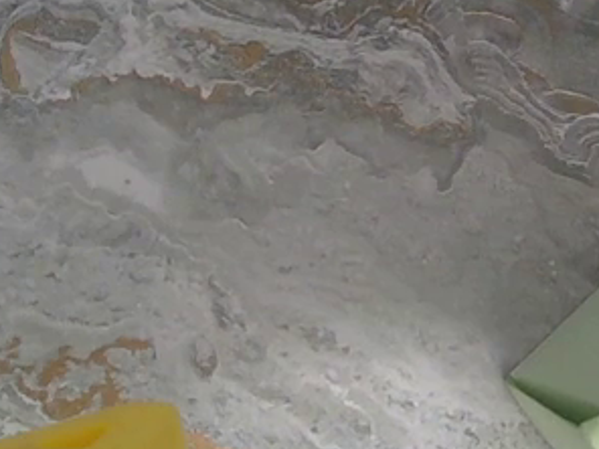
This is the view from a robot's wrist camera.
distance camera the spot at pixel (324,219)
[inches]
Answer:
6.7
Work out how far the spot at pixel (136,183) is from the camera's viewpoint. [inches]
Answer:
6.4
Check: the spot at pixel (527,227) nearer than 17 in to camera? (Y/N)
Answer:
Y
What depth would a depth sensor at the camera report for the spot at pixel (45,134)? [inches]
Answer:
6.2
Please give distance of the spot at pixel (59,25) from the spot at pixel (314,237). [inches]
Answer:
2.6
